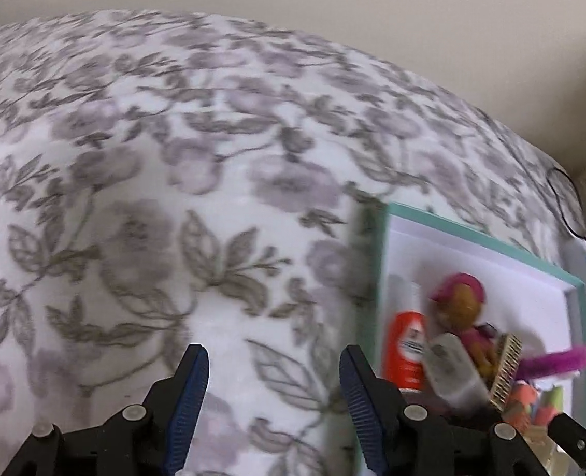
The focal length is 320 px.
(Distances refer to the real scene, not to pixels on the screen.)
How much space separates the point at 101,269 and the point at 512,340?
0.32 m

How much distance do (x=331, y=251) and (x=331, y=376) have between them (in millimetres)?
89

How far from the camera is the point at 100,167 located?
22.5 cm

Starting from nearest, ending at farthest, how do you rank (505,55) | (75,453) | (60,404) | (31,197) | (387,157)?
(75,453), (60,404), (31,197), (387,157), (505,55)

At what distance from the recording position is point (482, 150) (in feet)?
1.16

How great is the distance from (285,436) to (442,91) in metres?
0.48

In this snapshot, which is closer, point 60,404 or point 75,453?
point 75,453

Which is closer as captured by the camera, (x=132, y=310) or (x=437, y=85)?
(x=132, y=310)

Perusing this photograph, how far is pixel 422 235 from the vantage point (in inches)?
9.79

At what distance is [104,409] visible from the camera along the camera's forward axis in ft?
0.48

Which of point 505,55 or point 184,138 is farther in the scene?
point 505,55

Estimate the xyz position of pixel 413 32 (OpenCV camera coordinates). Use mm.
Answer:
(180, -305, 373)

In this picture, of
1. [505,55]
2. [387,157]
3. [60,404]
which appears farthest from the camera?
[505,55]

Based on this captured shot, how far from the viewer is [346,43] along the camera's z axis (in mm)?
405

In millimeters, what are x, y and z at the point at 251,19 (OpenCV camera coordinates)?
(-56, -331, 395)

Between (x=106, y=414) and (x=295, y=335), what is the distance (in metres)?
0.13

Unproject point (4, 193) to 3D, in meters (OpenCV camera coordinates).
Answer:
(-0.250, -0.048, 0.192)

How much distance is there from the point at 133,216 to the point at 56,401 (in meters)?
0.14

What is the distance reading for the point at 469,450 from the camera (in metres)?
0.06

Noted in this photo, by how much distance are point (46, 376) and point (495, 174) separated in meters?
0.48

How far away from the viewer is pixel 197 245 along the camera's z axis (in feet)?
0.69

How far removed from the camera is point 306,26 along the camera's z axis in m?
0.40

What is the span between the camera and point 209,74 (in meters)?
0.30
